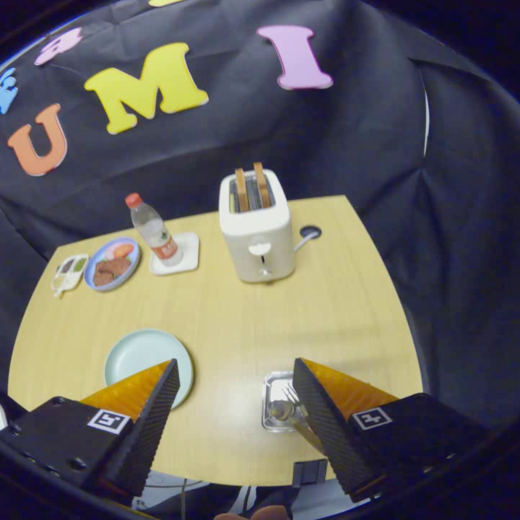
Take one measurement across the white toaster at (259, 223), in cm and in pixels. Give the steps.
Real span ≈ 12.1 cm
Edges: (223, 236), (290, 214)
Span in pixels = √((290 - 223)² + (236 - 214)²) = 71 px
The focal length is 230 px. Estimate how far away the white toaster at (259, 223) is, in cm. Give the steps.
Distance = focal length × real span / span in pixels = 230 × 12.1 / 71 = 39.2 cm
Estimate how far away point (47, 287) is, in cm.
65.9
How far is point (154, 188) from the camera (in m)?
0.745
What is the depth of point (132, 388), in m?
0.095
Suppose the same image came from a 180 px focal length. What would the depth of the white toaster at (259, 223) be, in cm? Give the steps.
Distance = focal length × real span / span in pixels = 180 × 12.1 / 71 = 30.7 cm
